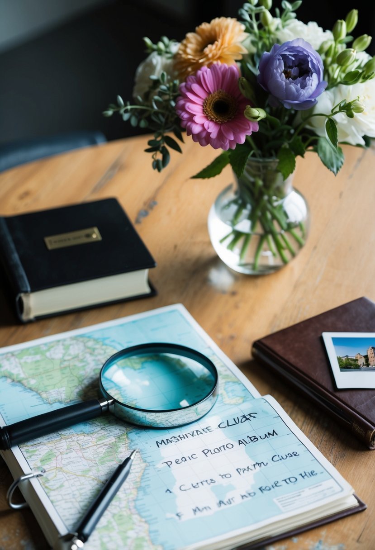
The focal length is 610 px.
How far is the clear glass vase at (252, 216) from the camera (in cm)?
108.4
